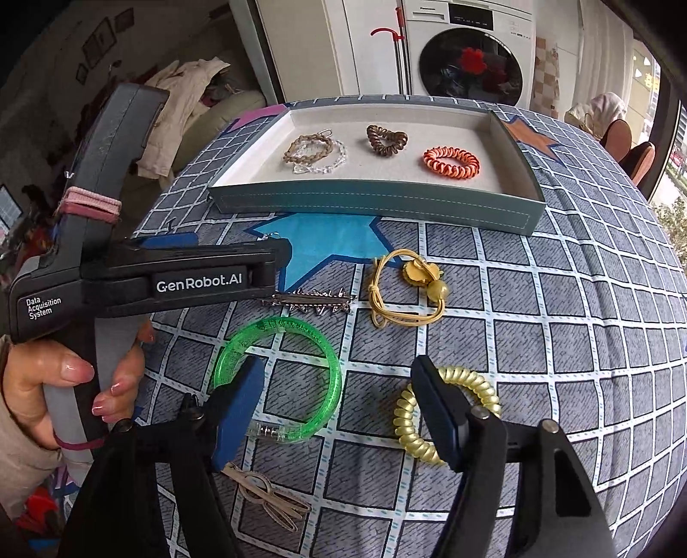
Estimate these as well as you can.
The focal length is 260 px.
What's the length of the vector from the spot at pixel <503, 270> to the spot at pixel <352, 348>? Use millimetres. about 117 mm
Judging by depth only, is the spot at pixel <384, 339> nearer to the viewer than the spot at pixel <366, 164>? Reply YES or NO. YES
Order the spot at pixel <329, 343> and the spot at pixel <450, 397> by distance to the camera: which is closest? the spot at pixel <450, 397>
